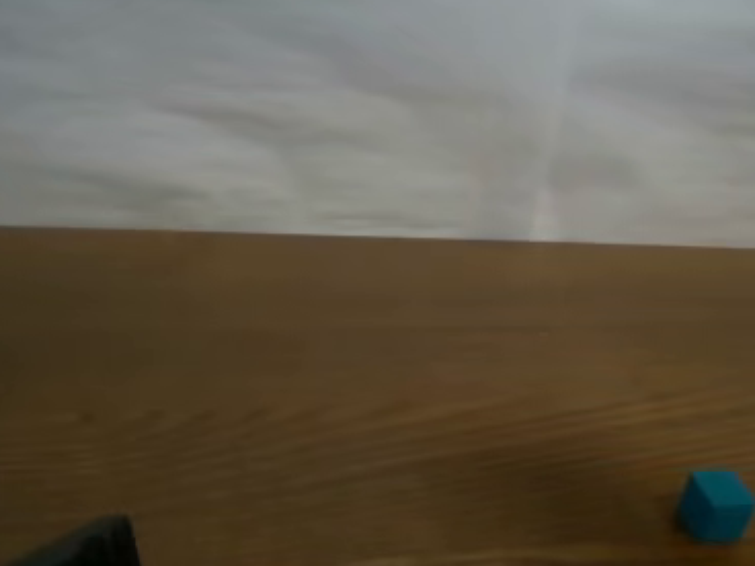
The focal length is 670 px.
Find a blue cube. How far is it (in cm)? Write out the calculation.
Location: (717, 507)
Edge pixels: (678, 507), (753, 507)
Size in the image = 753 - 678 = 75 px
True size ≈ 3.8 cm
Distance from the camera = focal length × true size / size in the image = 670 × 3.8 / 75 = 33.9 cm
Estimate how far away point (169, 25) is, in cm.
52.1
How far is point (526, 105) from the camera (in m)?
0.61
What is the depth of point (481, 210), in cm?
65.9
